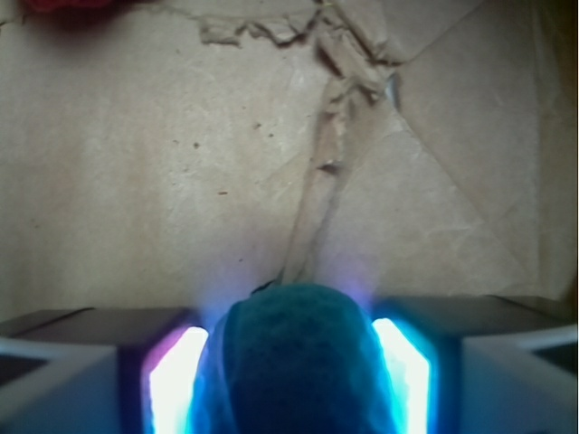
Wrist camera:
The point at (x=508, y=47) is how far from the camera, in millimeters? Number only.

64

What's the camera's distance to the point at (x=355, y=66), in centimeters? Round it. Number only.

6

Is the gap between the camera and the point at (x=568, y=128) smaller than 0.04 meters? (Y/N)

N

